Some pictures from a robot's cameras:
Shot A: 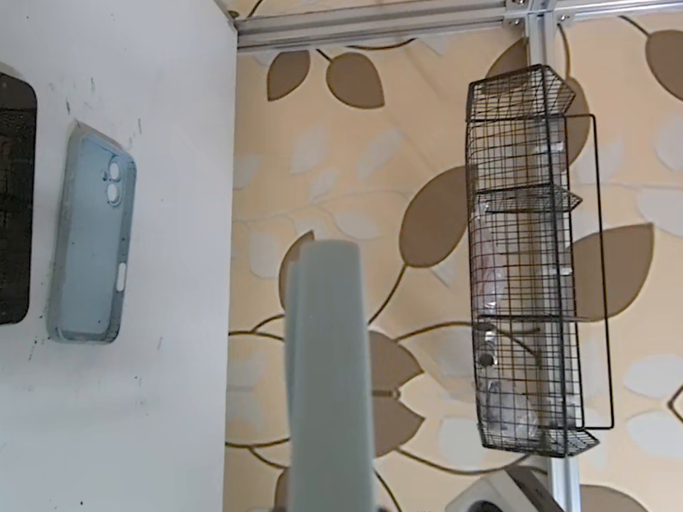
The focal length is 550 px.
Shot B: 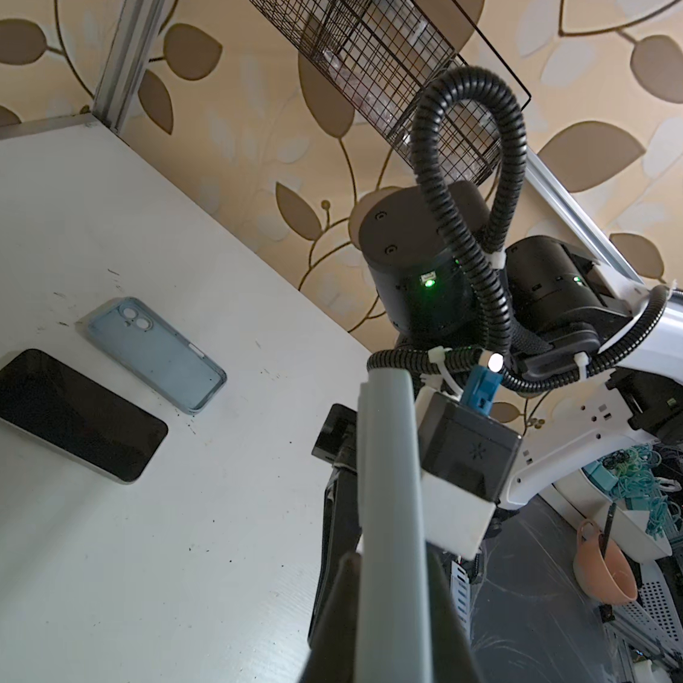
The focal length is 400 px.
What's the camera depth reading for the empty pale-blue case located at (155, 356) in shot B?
The camera is 18.8in from the empty pale-blue case located at (155, 356) in shot B.

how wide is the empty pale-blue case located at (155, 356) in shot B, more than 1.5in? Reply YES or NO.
YES.

